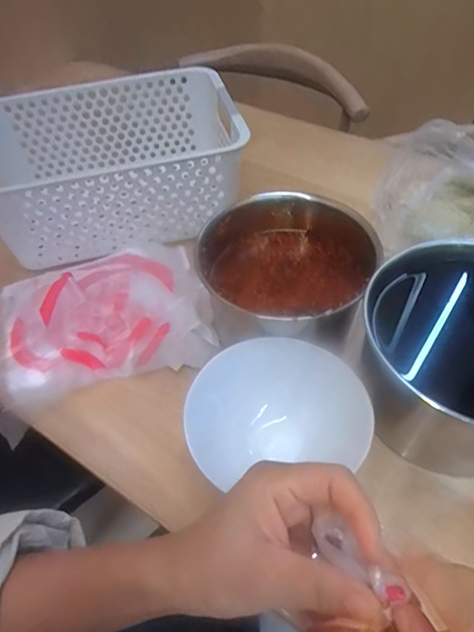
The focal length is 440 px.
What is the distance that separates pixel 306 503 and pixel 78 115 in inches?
22.19

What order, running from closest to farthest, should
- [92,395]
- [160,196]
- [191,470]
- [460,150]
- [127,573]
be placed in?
1. [127,573]
2. [191,470]
3. [92,395]
4. [160,196]
5. [460,150]

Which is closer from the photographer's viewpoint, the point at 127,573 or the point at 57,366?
the point at 127,573

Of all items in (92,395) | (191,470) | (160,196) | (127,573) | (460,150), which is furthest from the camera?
(460,150)

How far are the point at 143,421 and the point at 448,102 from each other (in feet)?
3.824

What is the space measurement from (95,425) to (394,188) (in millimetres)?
460

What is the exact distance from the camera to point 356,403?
36.5 cm

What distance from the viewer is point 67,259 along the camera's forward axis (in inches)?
20.75

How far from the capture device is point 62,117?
0.591 m

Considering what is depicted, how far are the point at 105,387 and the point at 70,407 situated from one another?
0.118 feet

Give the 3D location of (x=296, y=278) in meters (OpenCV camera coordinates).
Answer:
(0.056, -0.034, 0.421)

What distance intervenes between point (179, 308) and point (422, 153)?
375 mm

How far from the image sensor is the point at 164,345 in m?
0.432

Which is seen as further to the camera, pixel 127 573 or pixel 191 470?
pixel 191 470

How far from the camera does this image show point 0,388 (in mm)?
417

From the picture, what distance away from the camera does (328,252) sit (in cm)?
44.1

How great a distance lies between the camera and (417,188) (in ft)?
1.919

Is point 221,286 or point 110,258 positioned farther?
point 110,258

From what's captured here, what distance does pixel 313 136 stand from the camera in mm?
719

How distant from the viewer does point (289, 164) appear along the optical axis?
674mm

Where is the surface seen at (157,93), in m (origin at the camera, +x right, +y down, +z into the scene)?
(-0.104, -0.290, 0.592)

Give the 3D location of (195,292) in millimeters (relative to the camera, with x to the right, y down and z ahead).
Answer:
(-42, -23, 447)

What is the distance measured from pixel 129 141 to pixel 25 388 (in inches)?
14.93
